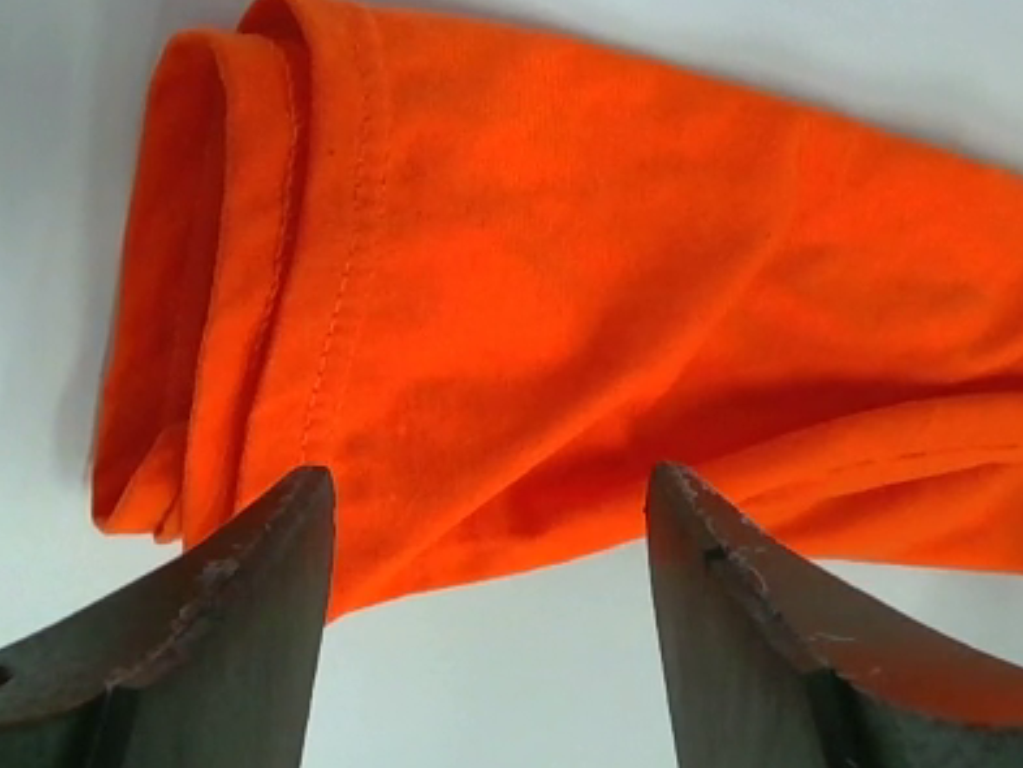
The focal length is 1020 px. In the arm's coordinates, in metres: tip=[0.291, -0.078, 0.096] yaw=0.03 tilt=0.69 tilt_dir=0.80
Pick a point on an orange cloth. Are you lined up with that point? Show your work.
Orange cloth: pixel (485, 266)
Going straight down, the gripper lands at: (337, 355)
Gap right in the picture ≈ 0.036 m
Gap up in the picture ≈ 0.009 m
Picture right, in the arm's axes = (cos(yaw), sin(yaw)) = (cos(0.03), sin(0.03)) = (1.000, 0.030)
Picture up, in the arm's axes = (-sin(yaw), cos(yaw)) = (-0.030, 1.000)
Move = gap right · picture right + gap up · picture up = 0.036 · (1.000, 0.030) + 0.009 · (-0.030, 1.000) = (0.036, 0.010) m
New position = tip + move = (0.291, -0.078) + (0.036, 0.010) = (0.327, -0.068) m
Distance to move = √(0.036² + 0.010²) = 0.037 m
Lined up (within 0.02 m)? 0.037 ≥ 0.02, so no
